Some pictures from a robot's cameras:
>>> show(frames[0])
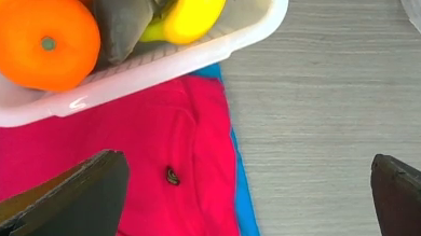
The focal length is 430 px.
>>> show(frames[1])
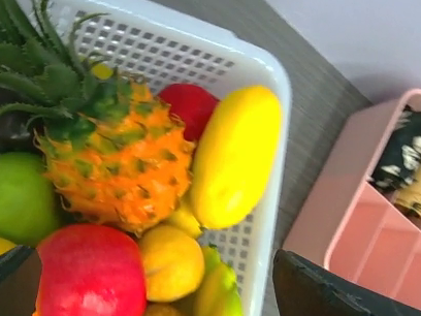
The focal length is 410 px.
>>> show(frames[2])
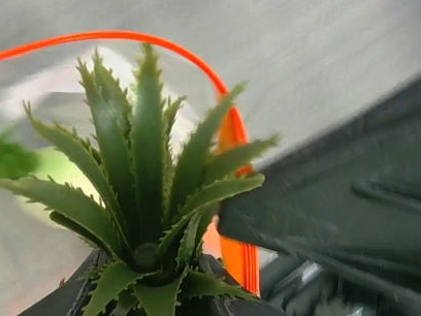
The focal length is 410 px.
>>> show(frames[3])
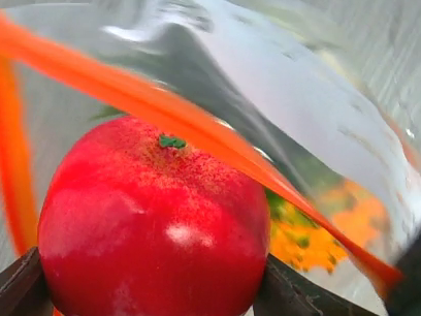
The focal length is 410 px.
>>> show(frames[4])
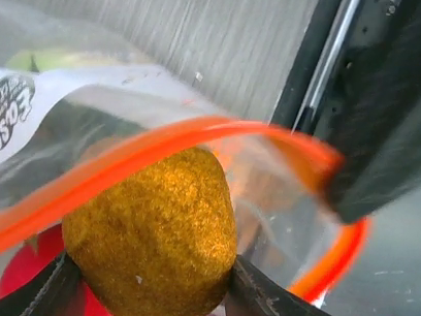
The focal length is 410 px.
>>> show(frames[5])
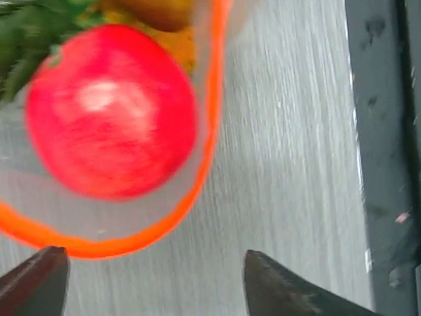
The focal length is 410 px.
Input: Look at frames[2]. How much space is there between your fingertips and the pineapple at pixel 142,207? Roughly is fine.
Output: Approximately 0.04 m
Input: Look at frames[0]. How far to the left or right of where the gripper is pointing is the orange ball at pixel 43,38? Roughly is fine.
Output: Left: 0.14 m
